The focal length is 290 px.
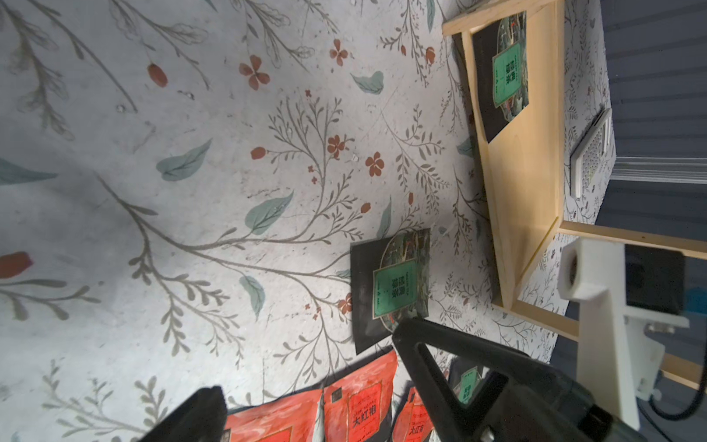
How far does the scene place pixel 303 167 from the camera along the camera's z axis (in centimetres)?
17.6

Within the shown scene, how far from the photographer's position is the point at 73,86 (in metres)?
0.112

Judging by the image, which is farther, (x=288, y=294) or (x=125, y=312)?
(x=288, y=294)

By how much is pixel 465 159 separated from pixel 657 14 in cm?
46.4

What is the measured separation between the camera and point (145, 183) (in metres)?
0.129

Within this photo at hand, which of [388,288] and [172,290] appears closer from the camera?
[172,290]

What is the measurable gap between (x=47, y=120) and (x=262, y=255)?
9.7 centimetres

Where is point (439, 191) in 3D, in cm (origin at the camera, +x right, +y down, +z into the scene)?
(7.8, -2.5, 26.7)

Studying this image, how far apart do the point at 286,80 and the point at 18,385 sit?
166mm

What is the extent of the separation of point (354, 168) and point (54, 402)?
0.179 meters

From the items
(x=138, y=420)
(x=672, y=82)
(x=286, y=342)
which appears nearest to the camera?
(x=138, y=420)

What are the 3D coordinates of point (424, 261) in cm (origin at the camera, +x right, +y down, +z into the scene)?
(6.6, 3.6, 26.8)

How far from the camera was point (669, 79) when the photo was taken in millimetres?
522

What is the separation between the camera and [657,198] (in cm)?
66.4

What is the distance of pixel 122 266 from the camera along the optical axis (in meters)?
0.128

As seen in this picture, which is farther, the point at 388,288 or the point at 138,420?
the point at 388,288

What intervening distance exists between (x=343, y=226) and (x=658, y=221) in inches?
32.28

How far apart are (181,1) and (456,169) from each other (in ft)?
0.752

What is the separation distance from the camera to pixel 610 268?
0.148m

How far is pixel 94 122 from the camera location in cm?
11.7

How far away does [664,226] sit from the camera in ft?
2.083

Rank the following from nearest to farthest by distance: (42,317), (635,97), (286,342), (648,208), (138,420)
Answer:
(42,317) → (138,420) → (286,342) → (635,97) → (648,208)

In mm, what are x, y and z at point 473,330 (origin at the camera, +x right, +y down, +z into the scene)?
(150, 128, 358)
